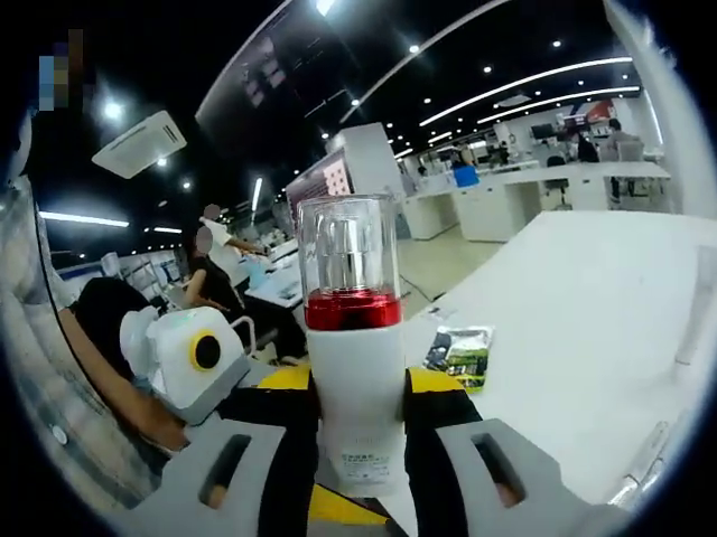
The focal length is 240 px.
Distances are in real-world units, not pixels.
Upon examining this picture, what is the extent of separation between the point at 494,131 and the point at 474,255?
14.163 feet

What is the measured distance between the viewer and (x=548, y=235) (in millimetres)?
611

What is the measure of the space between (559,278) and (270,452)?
596mm

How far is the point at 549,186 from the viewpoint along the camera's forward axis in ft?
8.00

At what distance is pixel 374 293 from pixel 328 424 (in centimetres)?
6.2

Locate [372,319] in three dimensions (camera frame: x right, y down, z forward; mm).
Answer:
(4, 19, 82)

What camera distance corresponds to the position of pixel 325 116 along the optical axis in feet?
12.20

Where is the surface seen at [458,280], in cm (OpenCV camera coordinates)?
(92.1, 15.0, 208.7)

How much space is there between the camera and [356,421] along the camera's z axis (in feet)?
0.26

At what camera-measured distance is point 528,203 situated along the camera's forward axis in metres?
2.30

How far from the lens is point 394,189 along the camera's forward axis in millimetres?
4366

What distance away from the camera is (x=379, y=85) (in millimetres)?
2925

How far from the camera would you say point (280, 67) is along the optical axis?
1.316 feet

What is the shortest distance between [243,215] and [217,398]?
494.1 cm

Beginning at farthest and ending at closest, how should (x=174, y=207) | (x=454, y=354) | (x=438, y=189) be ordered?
(x=174, y=207), (x=438, y=189), (x=454, y=354)

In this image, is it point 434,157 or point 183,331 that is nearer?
point 183,331

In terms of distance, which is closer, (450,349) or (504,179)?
(450,349)
